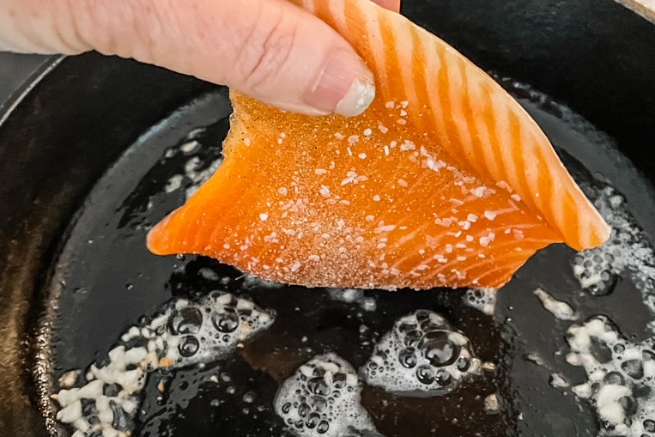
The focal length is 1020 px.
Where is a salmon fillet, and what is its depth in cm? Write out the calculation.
Pixel: (385, 174)
Opposite edges: (152, 230), (564, 167)
Size in pixels = √((564 - 152)² + (230 - 167)²) = 417 px
True size ≈ 12.0 cm
Depth = focal length × true size / size in pixels = 1020 × 12.0 / 417 = 29.4 cm
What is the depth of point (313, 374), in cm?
31.1
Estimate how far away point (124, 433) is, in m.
0.307
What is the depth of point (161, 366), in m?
0.316
